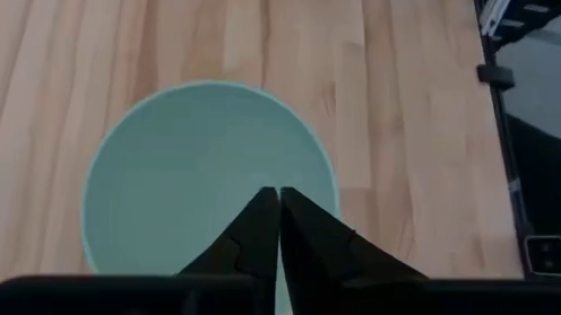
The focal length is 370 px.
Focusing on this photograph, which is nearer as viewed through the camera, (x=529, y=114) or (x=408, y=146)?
(x=408, y=146)

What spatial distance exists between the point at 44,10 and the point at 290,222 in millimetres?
414

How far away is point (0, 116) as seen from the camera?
32.4cm

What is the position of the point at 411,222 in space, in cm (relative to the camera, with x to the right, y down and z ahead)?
(15.2, 7.7, 44.4)

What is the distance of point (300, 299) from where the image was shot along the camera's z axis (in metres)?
0.083

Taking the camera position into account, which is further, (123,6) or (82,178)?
(123,6)

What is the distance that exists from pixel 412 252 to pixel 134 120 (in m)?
0.349

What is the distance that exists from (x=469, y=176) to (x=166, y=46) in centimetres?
41.2

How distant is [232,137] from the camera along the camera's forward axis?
0.262 m

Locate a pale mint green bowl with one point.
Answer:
(204, 182)

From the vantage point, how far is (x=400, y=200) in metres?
0.448

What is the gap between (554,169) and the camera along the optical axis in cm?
54.8

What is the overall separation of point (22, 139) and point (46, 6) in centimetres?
15.1

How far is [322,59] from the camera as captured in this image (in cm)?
46.6

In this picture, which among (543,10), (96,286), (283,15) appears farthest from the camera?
(543,10)

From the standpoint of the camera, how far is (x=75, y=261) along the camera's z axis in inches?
12.40

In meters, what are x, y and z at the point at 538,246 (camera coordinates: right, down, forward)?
(0.302, 0.104, 0.455)

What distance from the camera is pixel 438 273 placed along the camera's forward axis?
0.438 m
